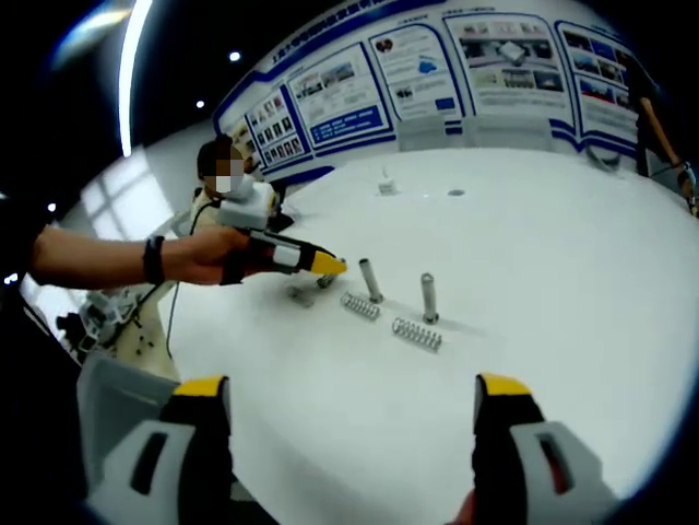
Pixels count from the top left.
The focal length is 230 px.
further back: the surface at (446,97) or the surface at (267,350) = the surface at (446,97)
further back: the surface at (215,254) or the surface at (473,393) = the surface at (215,254)
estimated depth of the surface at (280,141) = 2.86 metres
